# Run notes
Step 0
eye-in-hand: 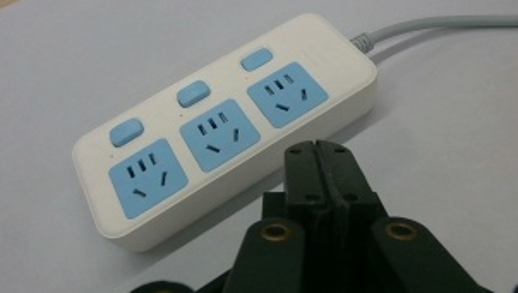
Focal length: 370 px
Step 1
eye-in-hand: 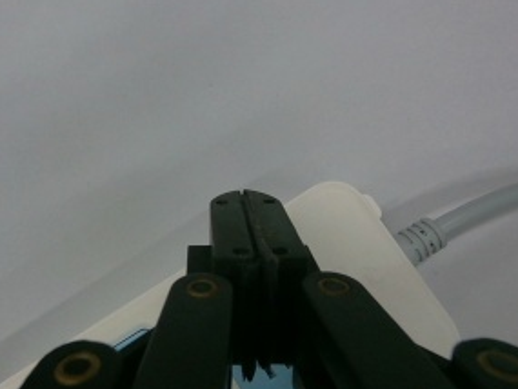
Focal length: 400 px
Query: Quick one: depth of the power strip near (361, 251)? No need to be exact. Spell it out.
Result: Five inches.
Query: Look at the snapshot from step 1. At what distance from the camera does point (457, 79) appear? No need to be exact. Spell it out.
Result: Seven inches.
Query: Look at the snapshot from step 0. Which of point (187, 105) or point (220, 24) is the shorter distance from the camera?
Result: Point (187, 105).
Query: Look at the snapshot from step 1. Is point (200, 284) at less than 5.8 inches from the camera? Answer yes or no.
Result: Yes.
